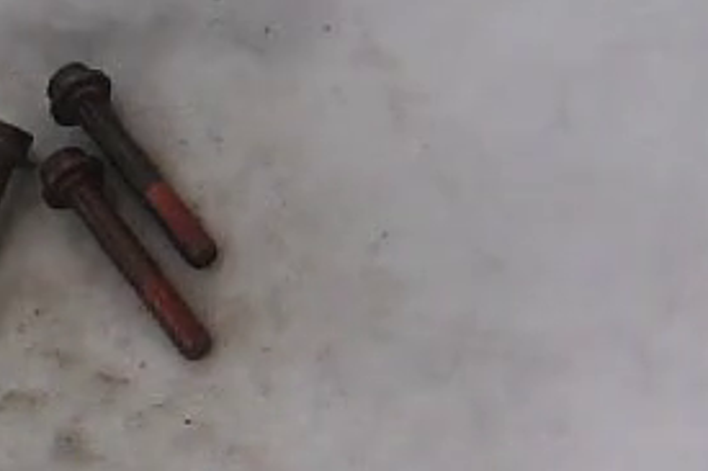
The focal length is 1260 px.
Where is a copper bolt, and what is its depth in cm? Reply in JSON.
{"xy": [73, 178], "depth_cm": 36.2}
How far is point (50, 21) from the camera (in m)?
0.396
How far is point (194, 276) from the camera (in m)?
0.359
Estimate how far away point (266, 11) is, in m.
0.373
